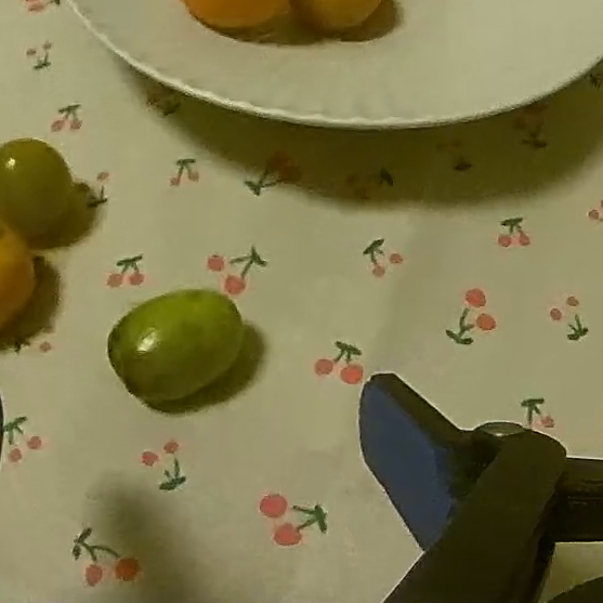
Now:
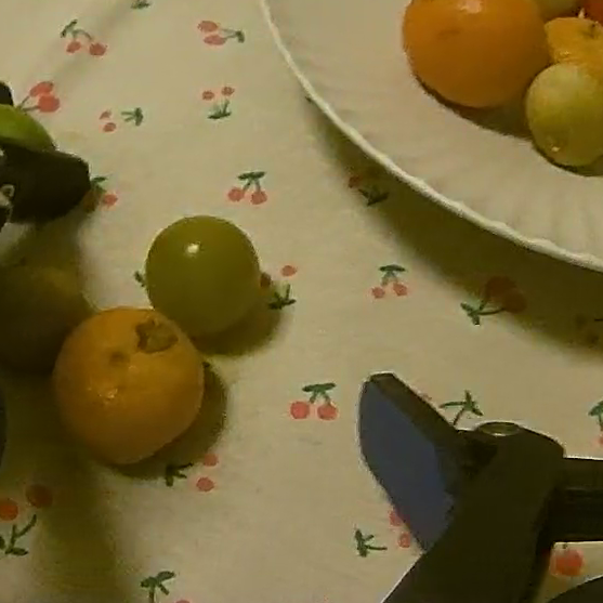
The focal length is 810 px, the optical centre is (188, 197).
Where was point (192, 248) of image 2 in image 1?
[10, 162]
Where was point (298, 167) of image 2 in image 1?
[106, 96]
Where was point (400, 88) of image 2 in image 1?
[183, 23]
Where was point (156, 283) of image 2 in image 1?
out of view
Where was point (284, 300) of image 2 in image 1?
[99, 199]
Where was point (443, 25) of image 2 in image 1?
out of view
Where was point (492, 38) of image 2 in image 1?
out of view
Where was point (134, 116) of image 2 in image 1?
out of view
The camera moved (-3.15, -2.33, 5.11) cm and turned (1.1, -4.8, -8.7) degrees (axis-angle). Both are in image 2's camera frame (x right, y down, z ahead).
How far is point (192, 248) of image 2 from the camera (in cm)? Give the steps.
Same point in image 1: (10, 162)
Lens distortion: small
Corrected for the turn = (10, 162) rotated by (-1.1, 4.8, 8.7) degrees = (86, 157)
Shift in x = 86 - 192 = -106 px
Pixels from centre = 86 - 188 = -102 px
Depth = (focal length * move right - pixels from centre * move ahead) / shift = (810 * (-3.15) - (-102) * 5.11) / (-106) = (-2551.5 - (-521.22)) / (-106) = -2030.28 / (-106) = 19.2 cm
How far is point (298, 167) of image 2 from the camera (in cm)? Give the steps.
Same point in image 1: (106, 96)
Lens distortion: small
Corrected for the turn = (106, 96) rotated by (-1.1, 4.8, 8.7) degrees = (189, 106)
Shift in x = 189 - 298 = -109 px
Pixels from centre = 189 - 188 = 1 px
Depth = (focal length * move right - pixels from centre * move ahead) / shift = (810 * (-3.15) - 1 * 5.11) / (-109) = (-2551.5 - 5.11) / (-109) = -2556.61 / (-109) = 23.5 cm
